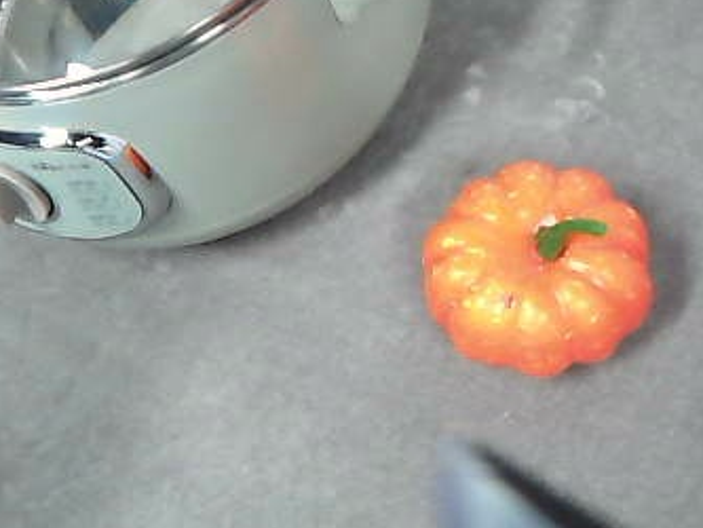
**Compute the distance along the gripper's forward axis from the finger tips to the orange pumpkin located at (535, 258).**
8.5 inches from the fingertips.

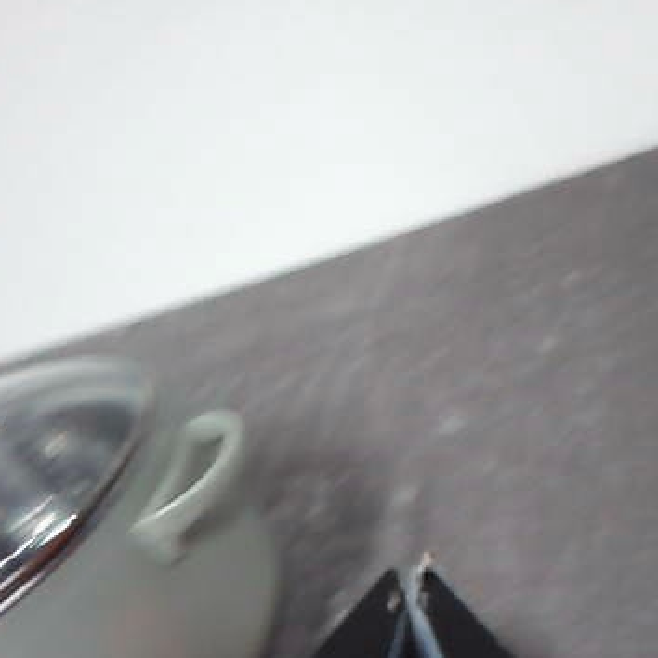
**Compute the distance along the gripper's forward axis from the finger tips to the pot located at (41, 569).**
6.1 inches from the fingertips.

